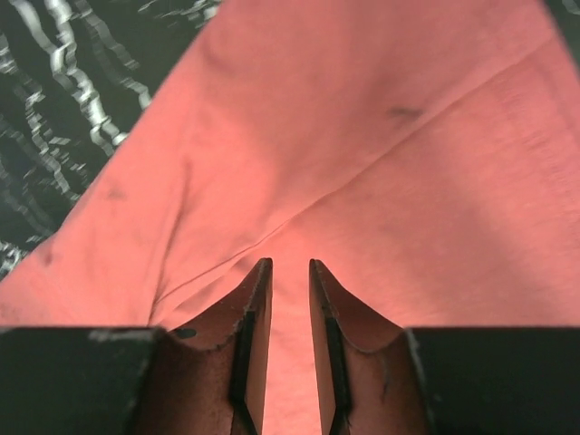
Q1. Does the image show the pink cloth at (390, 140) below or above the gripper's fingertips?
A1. above

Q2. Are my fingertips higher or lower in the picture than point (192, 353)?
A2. higher

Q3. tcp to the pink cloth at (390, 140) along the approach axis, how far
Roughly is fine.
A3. 86 mm

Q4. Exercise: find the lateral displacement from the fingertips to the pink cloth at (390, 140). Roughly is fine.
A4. right: 58 mm

